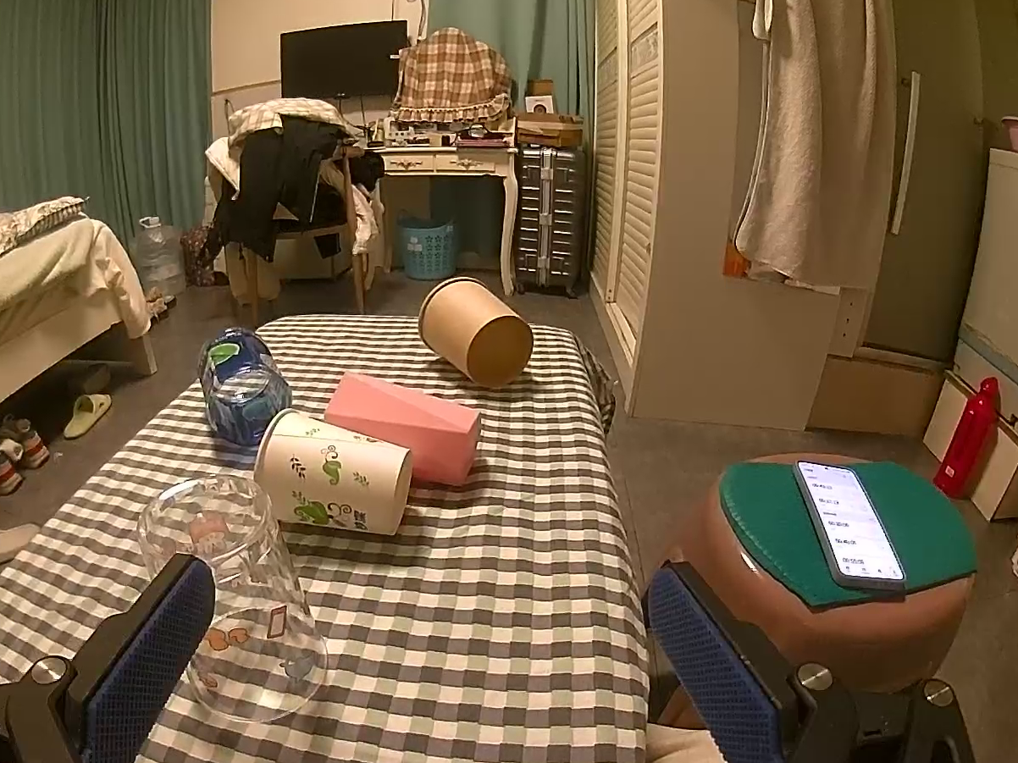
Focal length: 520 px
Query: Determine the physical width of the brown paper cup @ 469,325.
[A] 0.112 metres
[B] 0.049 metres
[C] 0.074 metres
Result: C
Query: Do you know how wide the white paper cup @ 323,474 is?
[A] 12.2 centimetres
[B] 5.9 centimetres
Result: B
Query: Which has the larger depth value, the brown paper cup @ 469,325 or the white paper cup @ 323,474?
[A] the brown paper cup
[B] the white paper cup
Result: A
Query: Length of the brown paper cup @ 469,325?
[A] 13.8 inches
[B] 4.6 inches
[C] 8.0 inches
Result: B
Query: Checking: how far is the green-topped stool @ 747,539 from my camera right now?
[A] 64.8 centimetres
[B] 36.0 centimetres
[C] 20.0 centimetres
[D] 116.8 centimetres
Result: B
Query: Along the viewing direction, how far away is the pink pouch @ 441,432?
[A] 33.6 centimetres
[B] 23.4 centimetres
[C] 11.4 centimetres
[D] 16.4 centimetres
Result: A
